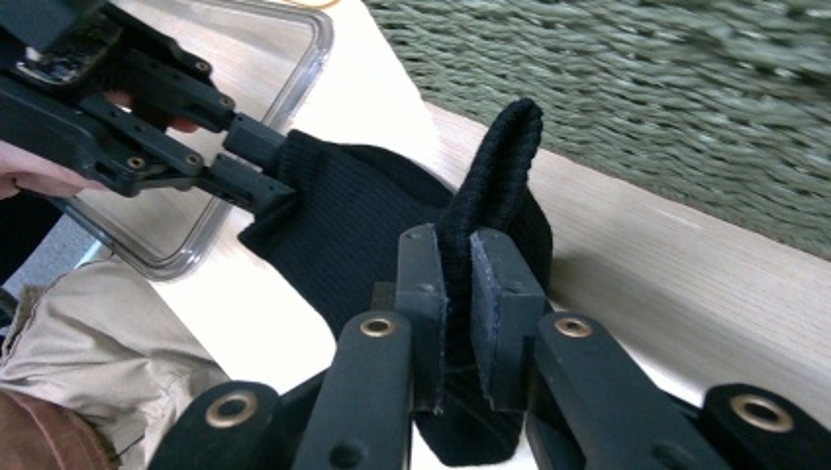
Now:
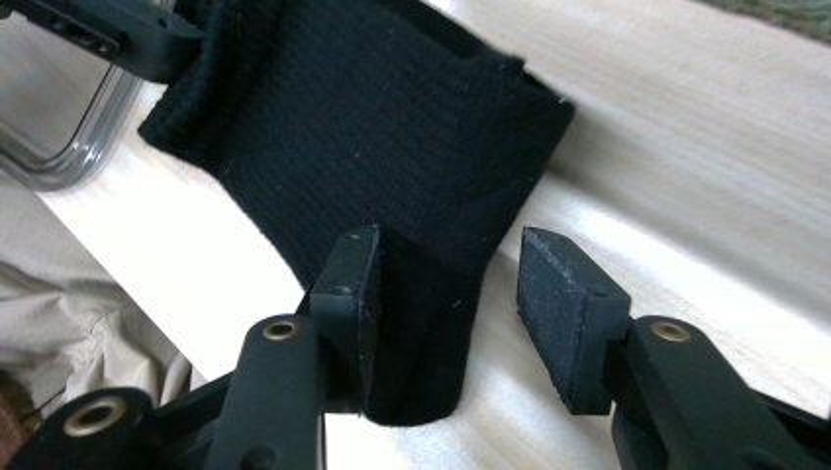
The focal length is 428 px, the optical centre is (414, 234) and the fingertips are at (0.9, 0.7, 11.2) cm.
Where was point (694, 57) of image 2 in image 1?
[590, 202]
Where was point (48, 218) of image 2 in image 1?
[143, 301]
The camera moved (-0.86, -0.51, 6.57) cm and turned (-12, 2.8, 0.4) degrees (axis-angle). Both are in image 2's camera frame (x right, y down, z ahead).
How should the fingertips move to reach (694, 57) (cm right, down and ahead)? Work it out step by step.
In image 1: (590, 202)
Lens distortion: small
Without the rotation = (590, 202) rotated by (12, -2.8, -0.4) degrees = (572, 109)
Parallax in x = 572 - 694 = -122 px
Pixels from centre = 572 - 414 = 158 px
Depth = (focal length · move right - pixels from centre · move ahead) / parallax = (428 · (-0.86) - 158 · 6.57) / (-122) = (-368.08 - 1038.06) / (-122) = -1406.14 / (-122) = 11.5 cm
Right of the camera ≈ 7.6 cm
Down from the camera ≈ -4.9 cm
From the fingertips = (right, down, depth) - fingertips = (7.6, -4.9, 11.5) - (0.9, 0.7, 11.2) = (6.7, -5.6, 0.3) cm
Between the fingers? no
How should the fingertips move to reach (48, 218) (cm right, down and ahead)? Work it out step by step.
In image 1: (143, 301)
Lens distortion: small
Without the rotation = (143, 301) rotated by (12, -2.8, -0.4) degrees = (116, 213)
Parallax in x = 116 - 48 = 68 px
Pixels from centre = 116 - 414 = -298 px
Depth = (focal length · move right - pixels from centre · move ahead) / parallax = (428 · (-0.86) - (-298) · 6.57) / 68 = (-368.08 - (-1957.86)) / 68 = 1589.78 / 68 = 23.4 cm
Right of the camera ≈ -20.3 cm
Down from the camera ≈ -0.9 cm
From the fingertips = (right, down, depth) - fingertips = (-20.3, -0.9, 23.4) - (0.9, 0.7, 11.2) = (-21.2, -1.6, 12.2) cm
Between the fingers? no
